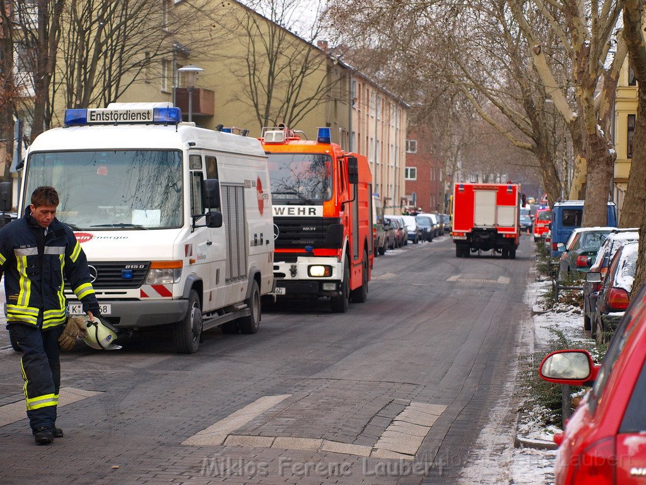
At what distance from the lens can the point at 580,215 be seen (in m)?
30.8

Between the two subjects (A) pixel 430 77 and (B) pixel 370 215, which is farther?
(A) pixel 430 77

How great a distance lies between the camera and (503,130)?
38.9 m

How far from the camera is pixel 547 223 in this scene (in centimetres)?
5072

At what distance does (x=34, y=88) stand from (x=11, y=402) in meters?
16.4

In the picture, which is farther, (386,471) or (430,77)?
(430,77)

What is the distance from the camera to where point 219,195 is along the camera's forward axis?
12539mm

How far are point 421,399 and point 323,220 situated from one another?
8752 millimetres

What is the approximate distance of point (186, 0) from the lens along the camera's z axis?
1115 inches

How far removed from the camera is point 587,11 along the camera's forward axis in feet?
92.9

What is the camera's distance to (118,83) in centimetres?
2764

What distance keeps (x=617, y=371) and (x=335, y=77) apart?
5726 cm

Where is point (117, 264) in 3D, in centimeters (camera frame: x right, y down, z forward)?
(-235, 25, 1164)

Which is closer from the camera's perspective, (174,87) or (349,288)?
(349,288)

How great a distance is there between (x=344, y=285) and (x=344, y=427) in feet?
35.3

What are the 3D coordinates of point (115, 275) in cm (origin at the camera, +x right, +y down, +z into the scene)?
(-238, 38, 1165)

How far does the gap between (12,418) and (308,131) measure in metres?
50.5

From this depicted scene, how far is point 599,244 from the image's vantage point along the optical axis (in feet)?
68.1

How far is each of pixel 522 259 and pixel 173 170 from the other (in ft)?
110

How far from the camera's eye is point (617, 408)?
2736 millimetres

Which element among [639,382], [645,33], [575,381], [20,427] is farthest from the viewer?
[645,33]

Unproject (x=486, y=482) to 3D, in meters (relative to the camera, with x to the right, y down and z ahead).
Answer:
(1.00, 1.47, 6.22)

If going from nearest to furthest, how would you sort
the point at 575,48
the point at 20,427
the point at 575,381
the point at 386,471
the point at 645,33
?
the point at 575,381, the point at 386,471, the point at 20,427, the point at 575,48, the point at 645,33
